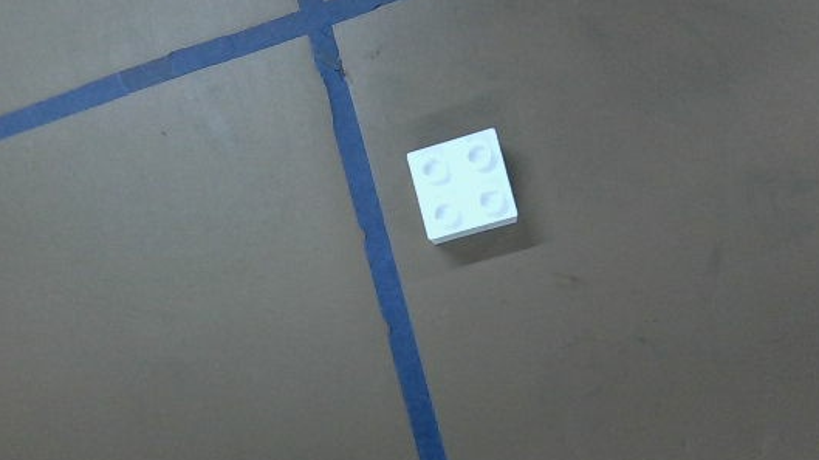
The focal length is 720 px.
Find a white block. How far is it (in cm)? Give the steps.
Location: (457, 175)
Edges: (449, 141), (474, 232)
Size in pixels = √((474 − 449)² + (232 − 141)²) = 94 px
Physical size ≈ 3.3 cm
Depth = focal length × physical size ÷ size in pixels = 720 × 3.3 ÷ 94 = 25.3 cm
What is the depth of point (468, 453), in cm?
26.4
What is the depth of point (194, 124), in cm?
28.7
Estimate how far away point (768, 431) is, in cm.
24.4
